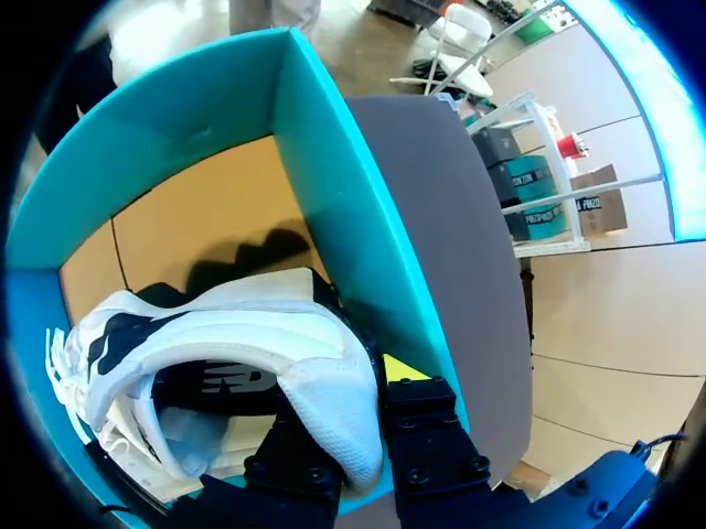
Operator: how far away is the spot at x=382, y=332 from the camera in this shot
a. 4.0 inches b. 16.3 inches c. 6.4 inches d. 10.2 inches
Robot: c.
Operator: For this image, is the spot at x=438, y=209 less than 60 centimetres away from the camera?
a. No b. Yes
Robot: b.
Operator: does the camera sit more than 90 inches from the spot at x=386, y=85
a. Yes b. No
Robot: b.
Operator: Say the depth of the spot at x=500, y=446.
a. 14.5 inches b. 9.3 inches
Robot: a.
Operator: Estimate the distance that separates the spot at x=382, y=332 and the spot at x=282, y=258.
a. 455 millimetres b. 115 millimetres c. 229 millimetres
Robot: b.
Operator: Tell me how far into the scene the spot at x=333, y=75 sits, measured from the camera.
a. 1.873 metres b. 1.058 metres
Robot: b.
